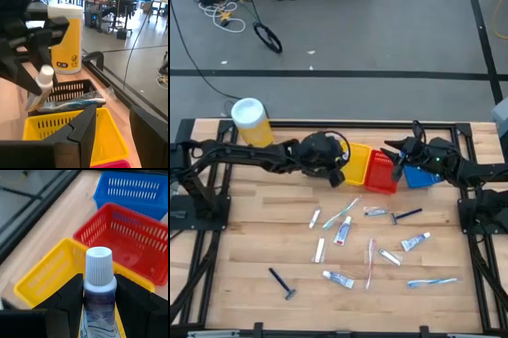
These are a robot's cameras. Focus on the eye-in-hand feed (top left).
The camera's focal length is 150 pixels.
**what sideways move puts the gripper in line with the black slotted basket @ (68,90)? Reply in plain English.**
4 inches left to line up with the black slotted basket @ (68,90).

**Determine whether the white lid @ (66,9) is positioned to the right of the gripper in the frame.**
No

**How far is the white lid @ (66,9) displaced vertically from the end effector's aim, in the end effector frame? Reply in plain English.**
I'd say 4 inches up.

**Would moving the gripper 20 inches in its pointing direction leave it still before the black slotted basket @ (68,90)?**
No

